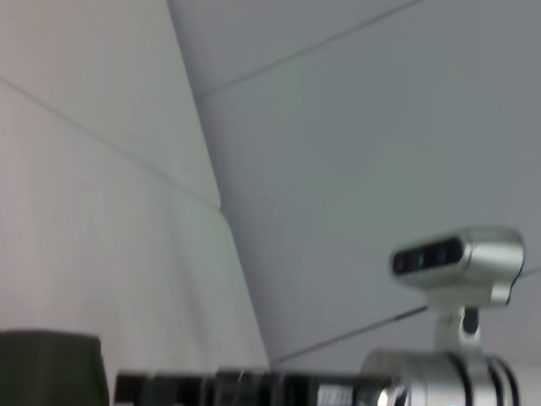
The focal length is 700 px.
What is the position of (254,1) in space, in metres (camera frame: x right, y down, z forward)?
(-0.023, -0.282, 0.976)

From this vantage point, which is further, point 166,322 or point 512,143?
point 512,143

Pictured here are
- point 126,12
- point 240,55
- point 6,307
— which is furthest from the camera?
point 240,55

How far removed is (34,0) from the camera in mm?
599

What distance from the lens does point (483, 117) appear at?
0.86m

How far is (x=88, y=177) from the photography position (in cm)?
57.7

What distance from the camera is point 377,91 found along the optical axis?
903mm

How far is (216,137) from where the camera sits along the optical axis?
96.0 cm

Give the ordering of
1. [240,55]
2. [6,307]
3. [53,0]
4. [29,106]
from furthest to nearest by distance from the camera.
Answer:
[240,55], [53,0], [29,106], [6,307]

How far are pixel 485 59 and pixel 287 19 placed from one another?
0.886ft

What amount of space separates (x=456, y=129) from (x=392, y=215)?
132mm

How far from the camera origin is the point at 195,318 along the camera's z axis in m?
0.68

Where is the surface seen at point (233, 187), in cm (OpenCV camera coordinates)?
(-4.9, -2.1, 94.0)

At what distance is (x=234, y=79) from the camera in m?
0.97

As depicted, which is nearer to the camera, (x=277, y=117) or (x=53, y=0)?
(x=53, y=0)

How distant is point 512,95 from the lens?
2.791 ft

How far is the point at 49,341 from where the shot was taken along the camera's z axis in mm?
437

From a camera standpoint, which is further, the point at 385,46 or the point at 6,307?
the point at 385,46

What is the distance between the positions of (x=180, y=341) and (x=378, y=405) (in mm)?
262

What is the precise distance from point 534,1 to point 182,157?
18.68 inches

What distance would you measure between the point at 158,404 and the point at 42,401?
0.07 metres

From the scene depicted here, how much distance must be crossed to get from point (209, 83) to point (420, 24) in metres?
0.30

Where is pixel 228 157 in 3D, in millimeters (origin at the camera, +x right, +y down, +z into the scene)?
(-56, -62, 950)
